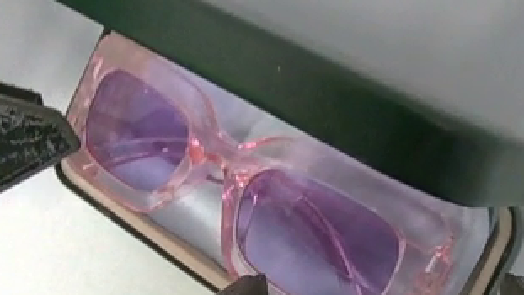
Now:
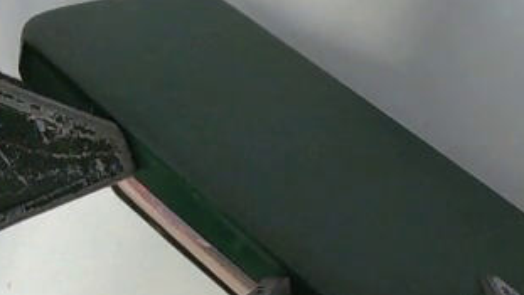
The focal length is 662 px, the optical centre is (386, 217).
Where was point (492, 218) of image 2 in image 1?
moved
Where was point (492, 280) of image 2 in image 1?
on the gripper
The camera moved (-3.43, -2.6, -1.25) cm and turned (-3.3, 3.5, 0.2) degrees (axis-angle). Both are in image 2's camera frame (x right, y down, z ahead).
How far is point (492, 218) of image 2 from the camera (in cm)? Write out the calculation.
In image 1: it moved, so can't triangulate
Estimated depth: about 18.1 cm
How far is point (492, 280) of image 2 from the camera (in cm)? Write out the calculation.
In image 1: it moves with the camera, so can't triangulate
Estimated depth: about 14.0 cm
